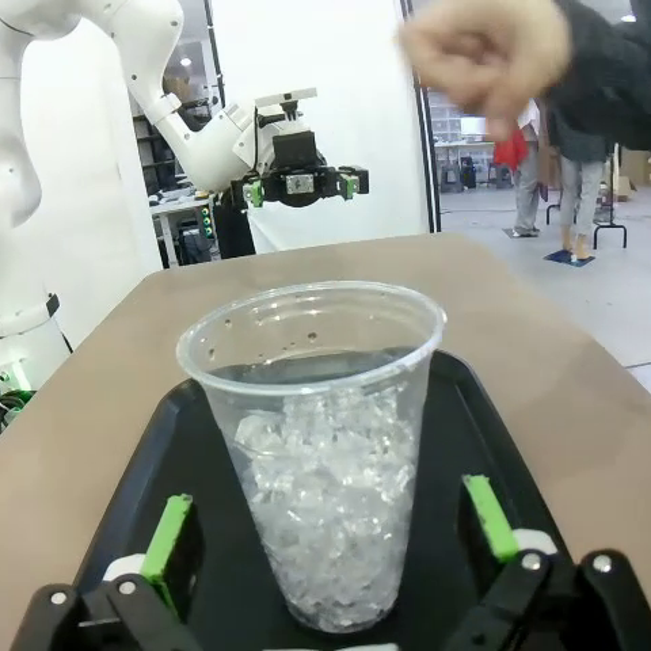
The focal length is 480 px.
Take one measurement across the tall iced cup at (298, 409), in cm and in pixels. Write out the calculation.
True size ≈ 12.2 cm
Opposite edges: (271, 567), (320, 284)
Apparent size = sqrt((320 - 271)^2 + (567 - 284)^2) = 287 px
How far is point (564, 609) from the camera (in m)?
0.082
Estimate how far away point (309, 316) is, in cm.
19.6
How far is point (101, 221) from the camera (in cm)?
159.4
